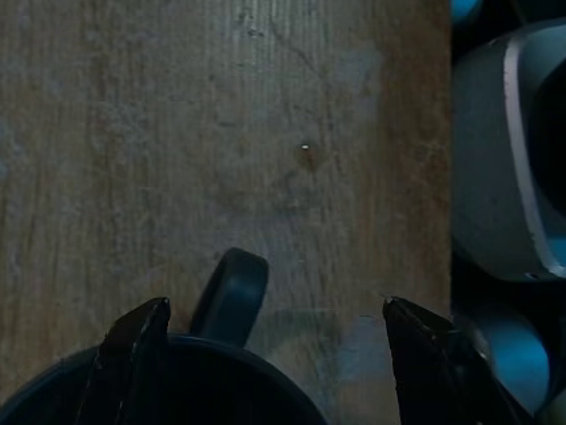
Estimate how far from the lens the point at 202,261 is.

20.1 centimeters

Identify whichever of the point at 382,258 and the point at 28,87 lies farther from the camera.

the point at 382,258

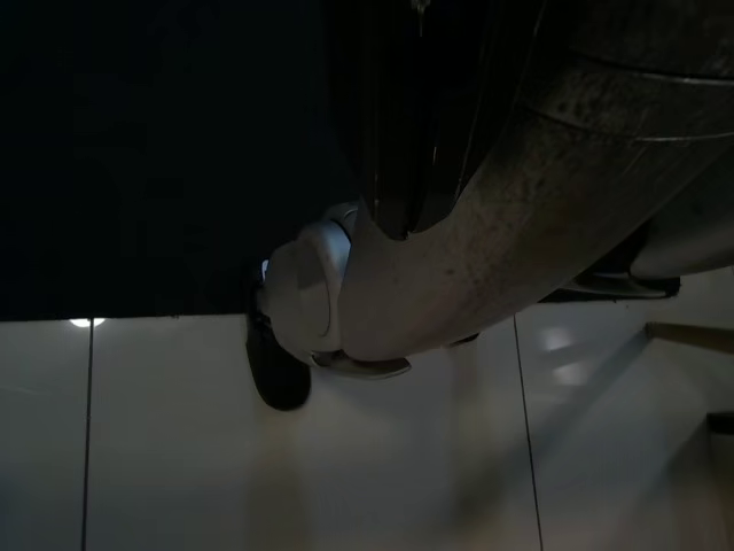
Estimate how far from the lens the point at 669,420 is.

80.8 centimeters

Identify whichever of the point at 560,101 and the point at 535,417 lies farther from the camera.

the point at 535,417

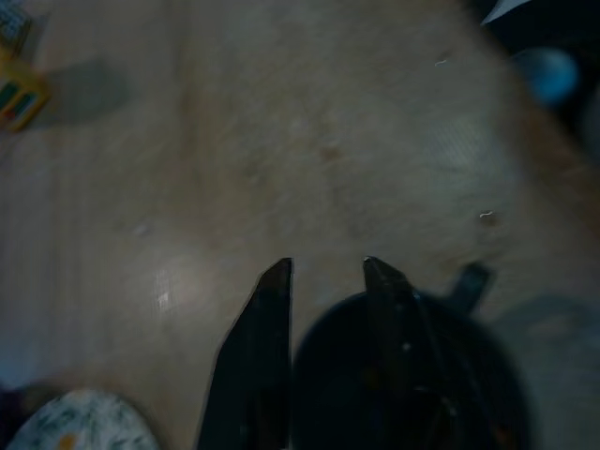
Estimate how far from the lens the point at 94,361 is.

30.3 centimeters

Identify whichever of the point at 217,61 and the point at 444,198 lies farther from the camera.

the point at 217,61

